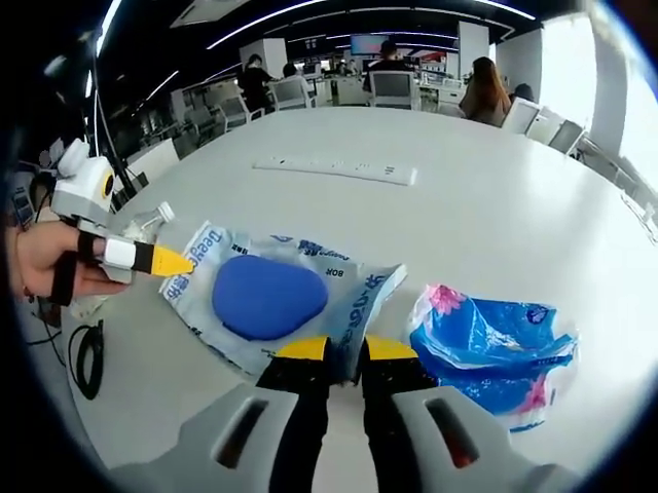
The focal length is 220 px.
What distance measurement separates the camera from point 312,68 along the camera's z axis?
2668 millimetres

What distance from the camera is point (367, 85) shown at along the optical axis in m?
1.944

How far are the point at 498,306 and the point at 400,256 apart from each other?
10.3cm

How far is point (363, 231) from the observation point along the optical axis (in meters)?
0.226

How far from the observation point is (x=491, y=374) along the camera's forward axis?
0.291ft

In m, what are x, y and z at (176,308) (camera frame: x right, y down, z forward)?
(-0.155, 0.066, 0.154)

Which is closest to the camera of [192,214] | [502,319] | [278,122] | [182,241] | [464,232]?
[502,319]

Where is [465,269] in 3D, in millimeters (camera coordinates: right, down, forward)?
(116, 28, 177)

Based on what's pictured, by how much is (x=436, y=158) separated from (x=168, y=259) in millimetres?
422

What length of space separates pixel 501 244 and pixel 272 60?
588.6 cm

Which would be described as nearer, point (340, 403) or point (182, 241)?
point (340, 403)

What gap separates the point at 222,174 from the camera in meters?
0.391

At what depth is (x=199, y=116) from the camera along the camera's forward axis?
11.025 ft

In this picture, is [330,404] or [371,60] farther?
[371,60]

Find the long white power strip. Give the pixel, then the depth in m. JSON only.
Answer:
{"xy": [335, 169], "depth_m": 0.334}

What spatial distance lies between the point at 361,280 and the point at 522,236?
213 millimetres

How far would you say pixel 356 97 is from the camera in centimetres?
438.8

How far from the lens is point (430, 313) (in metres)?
0.135
